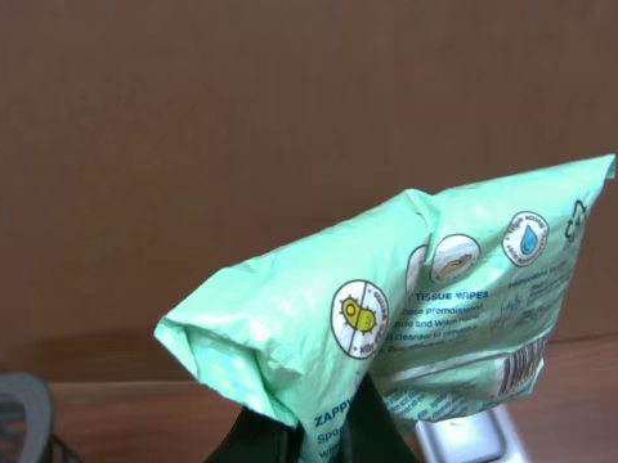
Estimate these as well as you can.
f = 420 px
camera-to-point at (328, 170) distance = 36.8 centimeters.
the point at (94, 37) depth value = 30.0 centimeters.
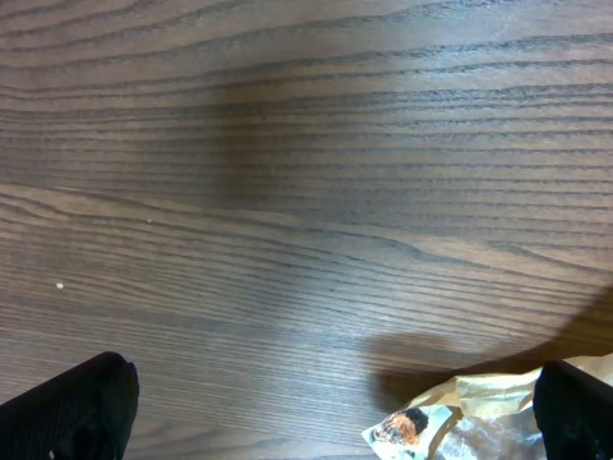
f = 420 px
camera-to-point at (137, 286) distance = 25.1 centimeters.
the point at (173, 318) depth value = 25.8 centimeters.
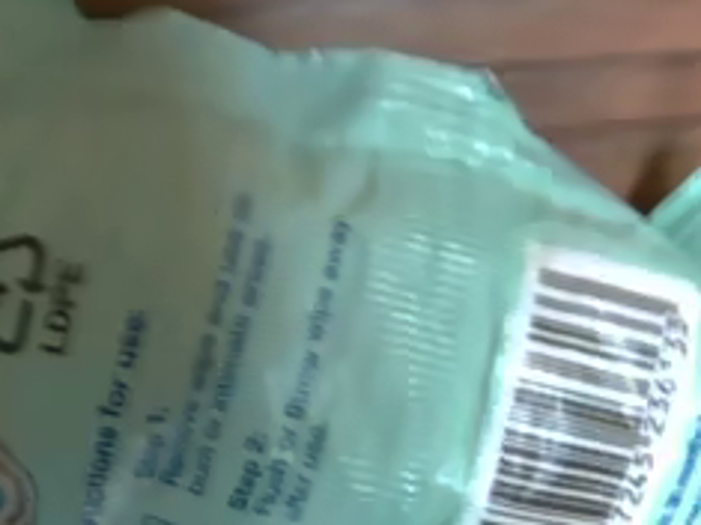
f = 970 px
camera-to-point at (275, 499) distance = 8.1 centimeters.
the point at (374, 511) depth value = 8.2 centimeters.
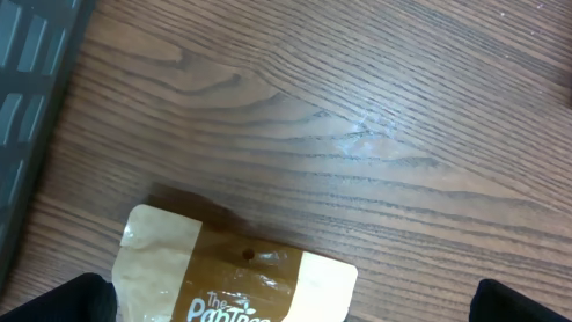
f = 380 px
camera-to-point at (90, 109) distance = 24.4 centimeters.
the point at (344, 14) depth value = 24.7 centimeters.
